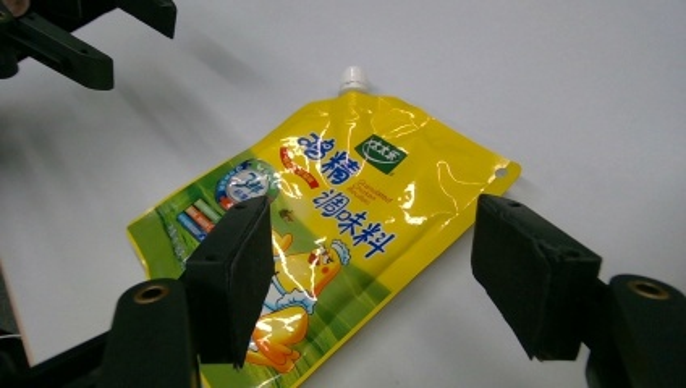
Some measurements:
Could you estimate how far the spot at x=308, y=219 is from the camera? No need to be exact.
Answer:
Its depth is about 21 centimetres.
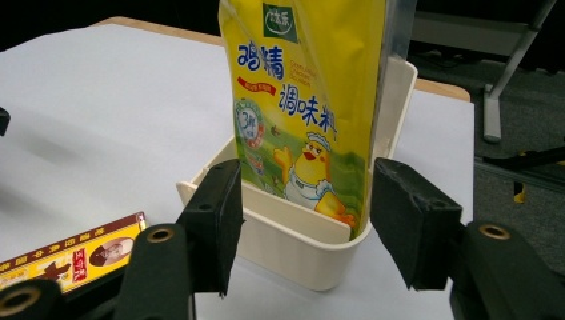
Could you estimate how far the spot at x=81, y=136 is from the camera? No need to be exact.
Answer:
Its depth is about 36 centimetres.
